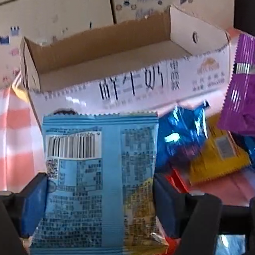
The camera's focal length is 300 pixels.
Which is at less depth: the point at [36, 156] or the light blue packet at [98, 181]?
The light blue packet at [98, 181].
Which is at less depth: the point at [115, 95] or the point at [202, 228]?
The point at [202, 228].
Which is at less depth: the point at [137, 213] or the point at [223, 216]?
The point at [223, 216].
Which is at less depth: the point at [24, 51] or the point at [108, 147]?
The point at [108, 147].
How far is the light blue packet at [98, 181] away from the point at [137, 213]?
0.025 m.
